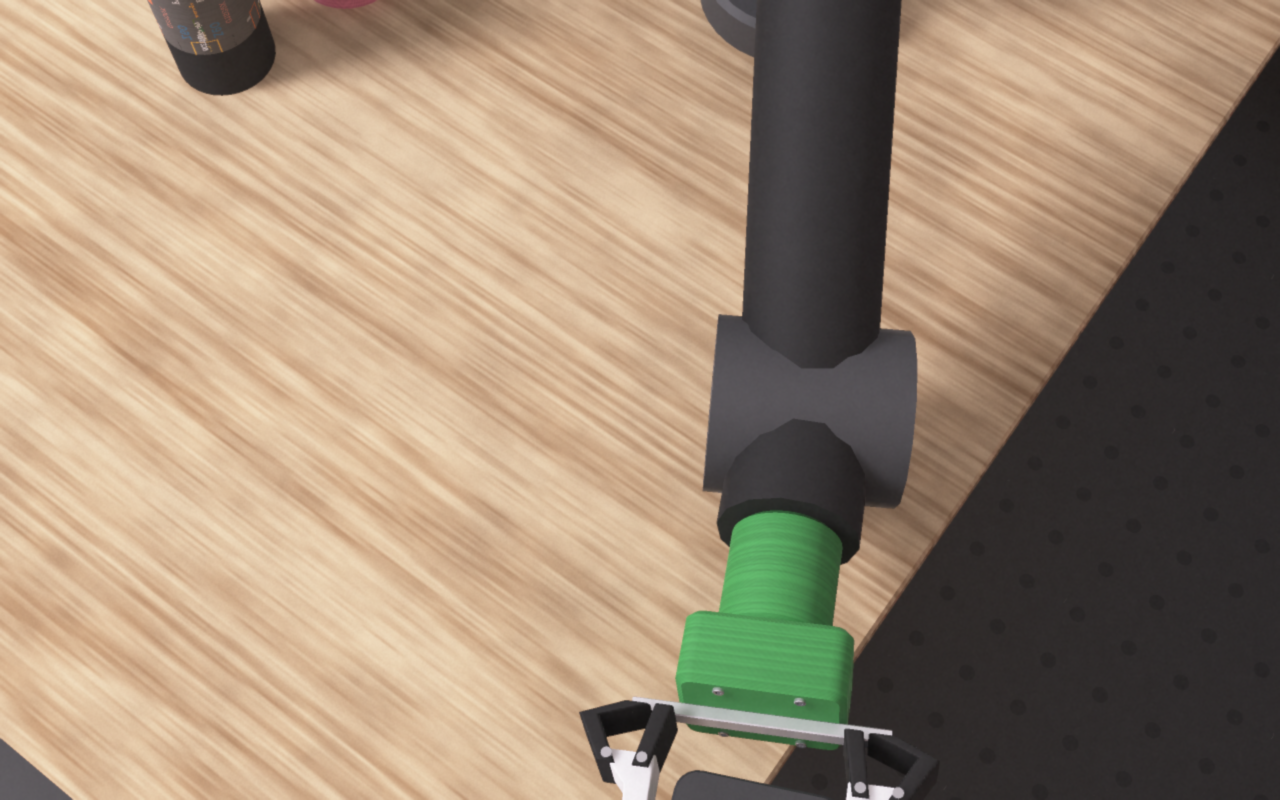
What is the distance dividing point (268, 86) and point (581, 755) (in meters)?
0.45

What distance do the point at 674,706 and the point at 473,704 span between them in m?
0.15

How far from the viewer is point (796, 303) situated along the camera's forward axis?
68.9 cm

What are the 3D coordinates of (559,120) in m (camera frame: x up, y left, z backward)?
(0.167, 0.048, -0.906)

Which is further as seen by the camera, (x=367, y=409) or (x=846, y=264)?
(x=367, y=409)

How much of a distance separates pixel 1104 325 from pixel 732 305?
812 mm

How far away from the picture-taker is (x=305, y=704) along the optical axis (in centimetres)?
76.0

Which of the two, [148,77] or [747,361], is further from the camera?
[148,77]

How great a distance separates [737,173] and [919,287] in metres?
0.13

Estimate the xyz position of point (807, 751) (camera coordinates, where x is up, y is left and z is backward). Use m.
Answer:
(-0.318, -0.152, -1.368)

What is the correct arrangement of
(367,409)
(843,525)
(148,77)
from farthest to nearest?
(148,77), (367,409), (843,525)

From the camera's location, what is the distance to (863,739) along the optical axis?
618mm

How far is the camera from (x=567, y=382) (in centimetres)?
83.4

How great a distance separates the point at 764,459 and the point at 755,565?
0.168 feet

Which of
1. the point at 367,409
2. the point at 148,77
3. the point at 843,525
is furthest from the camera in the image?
the point at 148,77

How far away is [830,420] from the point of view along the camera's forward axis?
0.69m

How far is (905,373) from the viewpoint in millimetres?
692

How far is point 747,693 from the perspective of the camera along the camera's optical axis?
0.62m

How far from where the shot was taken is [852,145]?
0.68 meters

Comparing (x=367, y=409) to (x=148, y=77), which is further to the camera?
(x=148, y=77)

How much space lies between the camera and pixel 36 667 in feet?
2.52

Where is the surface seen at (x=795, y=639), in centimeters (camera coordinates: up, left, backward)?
(-10.0, -6.5, -62.9)

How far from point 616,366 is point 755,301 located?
15.3 centimetres
